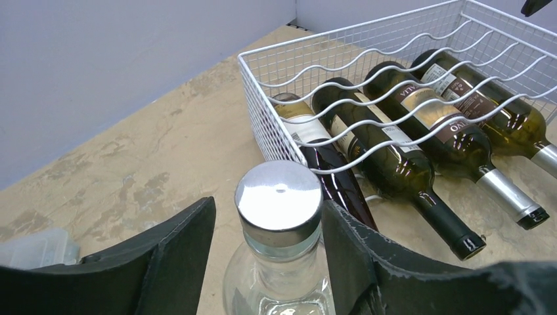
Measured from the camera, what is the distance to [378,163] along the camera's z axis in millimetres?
339

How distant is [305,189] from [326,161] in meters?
0.236

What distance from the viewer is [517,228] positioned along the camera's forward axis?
1.118 ft

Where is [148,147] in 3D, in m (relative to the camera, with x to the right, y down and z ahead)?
(-0.226, -0.018, 0.476)

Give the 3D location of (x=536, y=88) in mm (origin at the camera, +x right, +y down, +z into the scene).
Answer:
(371, -103, 409)

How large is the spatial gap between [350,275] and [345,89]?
0.325 metres

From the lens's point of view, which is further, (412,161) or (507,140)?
(507,140)

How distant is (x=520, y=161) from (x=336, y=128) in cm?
27.4

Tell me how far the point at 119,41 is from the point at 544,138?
0.650 metres

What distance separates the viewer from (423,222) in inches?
13.94

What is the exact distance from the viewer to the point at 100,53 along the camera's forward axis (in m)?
0.467

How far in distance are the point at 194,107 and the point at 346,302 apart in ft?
1.682

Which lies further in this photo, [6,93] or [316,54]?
[316,54]

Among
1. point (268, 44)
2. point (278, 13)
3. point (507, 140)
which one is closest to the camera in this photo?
point (507, 140)

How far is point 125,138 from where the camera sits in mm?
497

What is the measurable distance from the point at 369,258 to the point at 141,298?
0.189ft

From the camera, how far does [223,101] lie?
549 millimetres

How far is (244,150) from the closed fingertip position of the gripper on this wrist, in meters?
0.317

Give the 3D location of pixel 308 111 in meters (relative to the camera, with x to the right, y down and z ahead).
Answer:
(0.036, -0.063, 0.384)

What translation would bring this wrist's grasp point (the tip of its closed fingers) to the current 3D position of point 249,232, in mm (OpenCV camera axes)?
(-5, 3, -43)

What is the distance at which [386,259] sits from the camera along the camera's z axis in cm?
7.4

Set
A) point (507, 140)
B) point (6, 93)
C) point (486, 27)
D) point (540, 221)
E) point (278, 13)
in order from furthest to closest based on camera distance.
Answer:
point (278, 13), point (486, 27), point (6, 93), point (507, 140), point (540, 221)

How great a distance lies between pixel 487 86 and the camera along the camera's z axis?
1.257 ft

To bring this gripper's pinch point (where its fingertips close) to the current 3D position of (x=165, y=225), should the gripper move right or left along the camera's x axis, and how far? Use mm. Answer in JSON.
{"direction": "left", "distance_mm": 36}

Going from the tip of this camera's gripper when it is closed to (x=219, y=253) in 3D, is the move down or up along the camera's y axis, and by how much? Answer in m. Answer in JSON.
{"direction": "down", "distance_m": 0.091}

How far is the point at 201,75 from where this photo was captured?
2.028 feet

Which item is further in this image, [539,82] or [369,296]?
[539,82]
